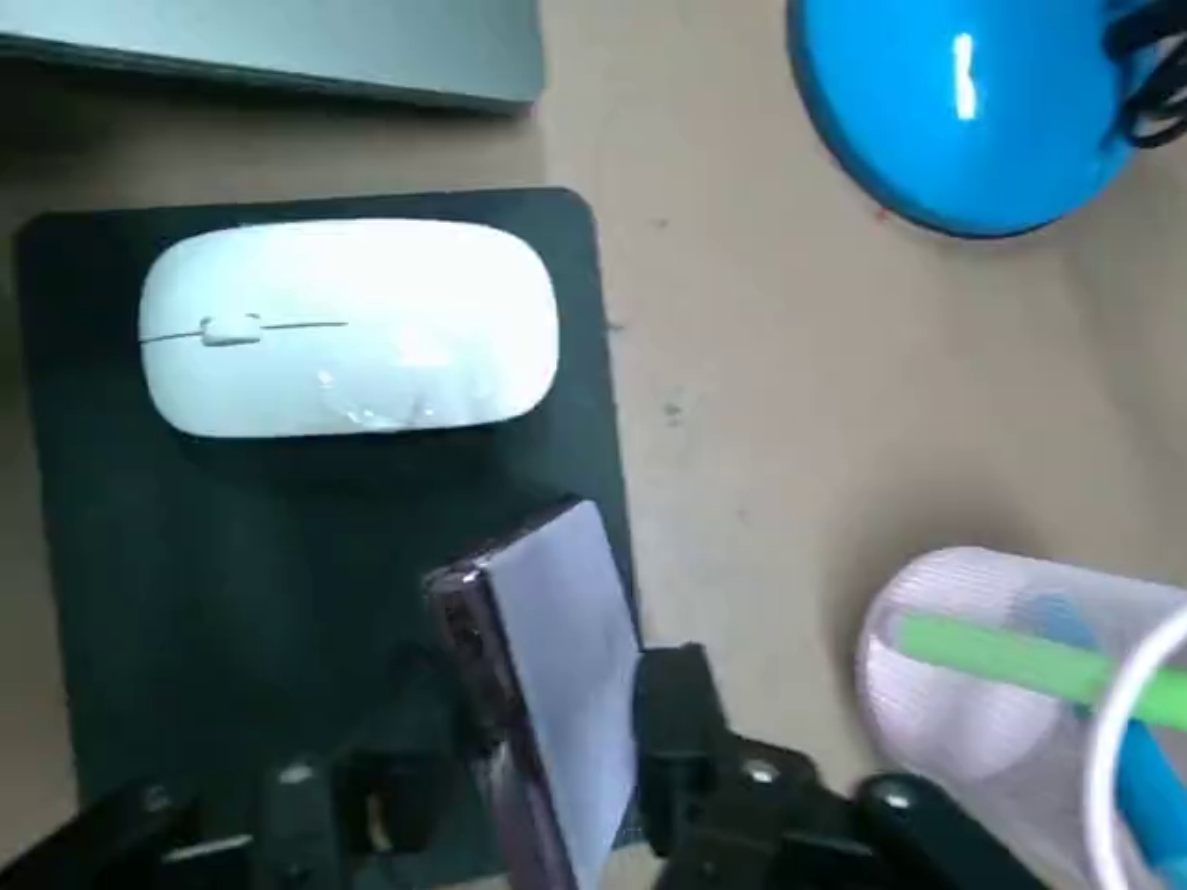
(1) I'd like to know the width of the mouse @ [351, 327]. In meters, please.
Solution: 0.056 m.
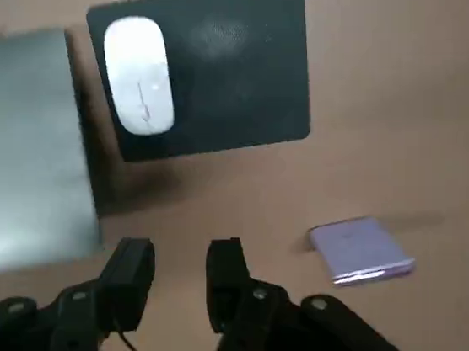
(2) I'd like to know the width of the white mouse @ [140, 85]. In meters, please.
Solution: 0.056 m.
